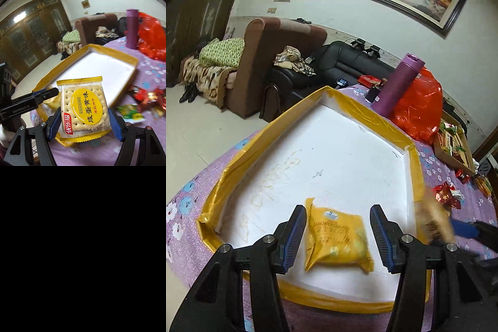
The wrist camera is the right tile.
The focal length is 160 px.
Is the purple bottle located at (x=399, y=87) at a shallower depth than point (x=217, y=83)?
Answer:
Yes
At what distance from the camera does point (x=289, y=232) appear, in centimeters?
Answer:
~8.3 centimeters
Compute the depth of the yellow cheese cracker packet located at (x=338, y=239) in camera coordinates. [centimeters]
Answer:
~12.3 centimeters
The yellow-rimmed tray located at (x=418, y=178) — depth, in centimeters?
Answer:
~24.2 centimeters
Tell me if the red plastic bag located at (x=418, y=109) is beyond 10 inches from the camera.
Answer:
Yes
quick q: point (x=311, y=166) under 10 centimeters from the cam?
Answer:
No
